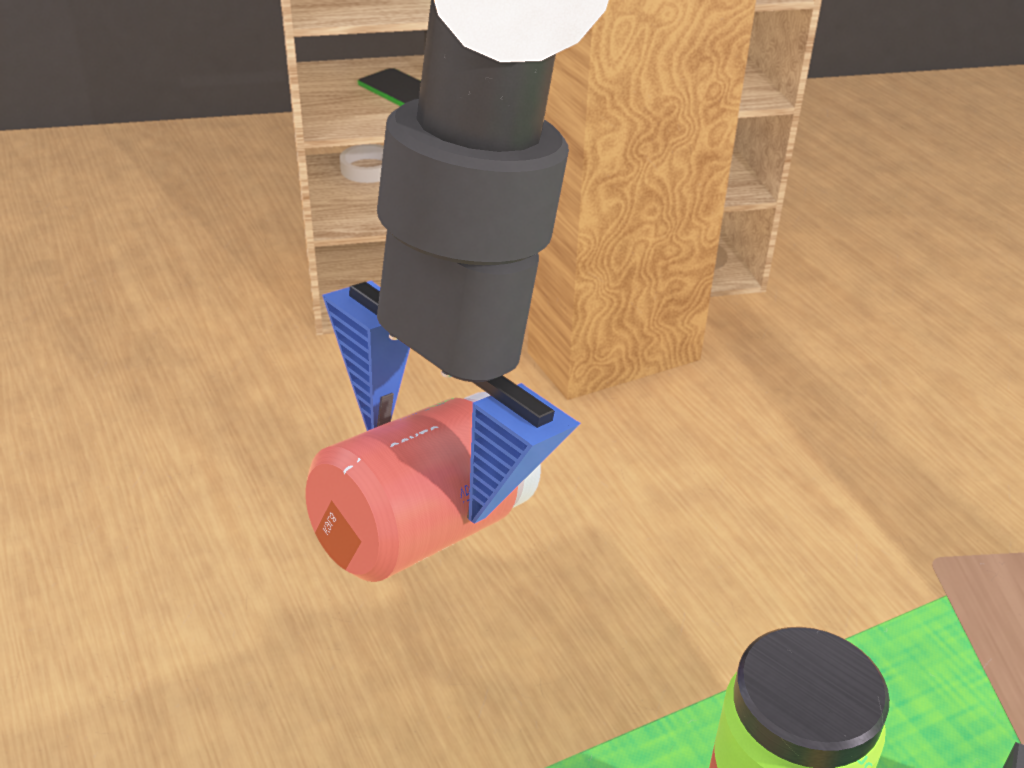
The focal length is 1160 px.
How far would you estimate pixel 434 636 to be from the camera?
1392 mm

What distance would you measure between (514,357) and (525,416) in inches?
1.05

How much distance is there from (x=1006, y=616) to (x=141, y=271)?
1663 mm

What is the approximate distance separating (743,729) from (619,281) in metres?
1.250

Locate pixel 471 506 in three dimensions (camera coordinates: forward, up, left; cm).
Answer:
(51.1, -5.4, 1.8)

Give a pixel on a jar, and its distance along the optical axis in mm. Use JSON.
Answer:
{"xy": [400, 491], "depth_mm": 491}

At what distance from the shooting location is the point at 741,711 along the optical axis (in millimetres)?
428

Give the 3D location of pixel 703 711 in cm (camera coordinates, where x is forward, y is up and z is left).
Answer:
(59.8, -16.9, -9.9)

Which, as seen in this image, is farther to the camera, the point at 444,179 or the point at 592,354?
the point at 592,354

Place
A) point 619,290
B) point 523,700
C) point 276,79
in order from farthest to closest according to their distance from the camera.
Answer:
point 276,79, point 619,290, point 523,700

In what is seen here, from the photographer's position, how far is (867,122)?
2.521 metres

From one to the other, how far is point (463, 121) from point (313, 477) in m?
0.179

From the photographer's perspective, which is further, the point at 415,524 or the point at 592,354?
the point at 592,354

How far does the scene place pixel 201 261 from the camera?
2028mm

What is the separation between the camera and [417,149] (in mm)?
423

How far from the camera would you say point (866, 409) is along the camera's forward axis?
1748mm

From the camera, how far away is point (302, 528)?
5.012 feet

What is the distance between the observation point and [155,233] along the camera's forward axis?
2.098m
